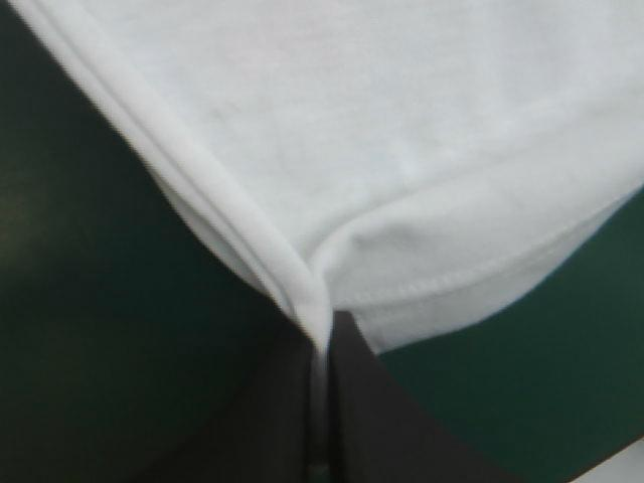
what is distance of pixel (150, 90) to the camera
Pixel (150, 90) sits about 9.9cm away.
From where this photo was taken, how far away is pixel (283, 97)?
I'd say 10.7cm.
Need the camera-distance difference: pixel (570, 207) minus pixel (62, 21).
It's 3.3cm farther away.
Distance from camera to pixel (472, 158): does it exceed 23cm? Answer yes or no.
No.
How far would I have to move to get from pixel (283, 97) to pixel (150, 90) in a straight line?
I'd say 2.7cm.
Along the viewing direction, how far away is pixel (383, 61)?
Roughly 11.2cm.
